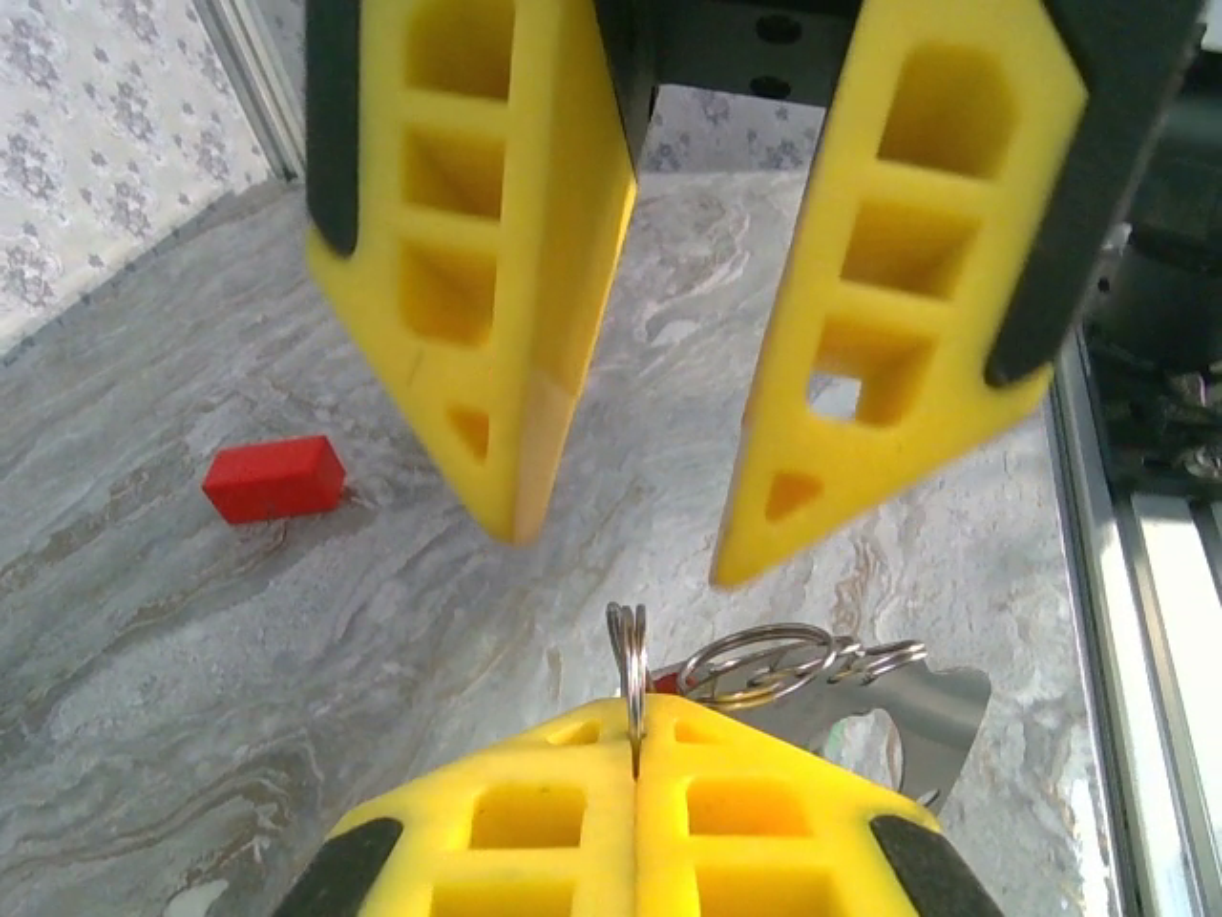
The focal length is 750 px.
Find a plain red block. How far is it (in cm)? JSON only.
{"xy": [277, 478], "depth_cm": 37.5}
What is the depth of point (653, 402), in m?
0.419
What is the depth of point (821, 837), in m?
0.061
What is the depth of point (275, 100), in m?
0.781
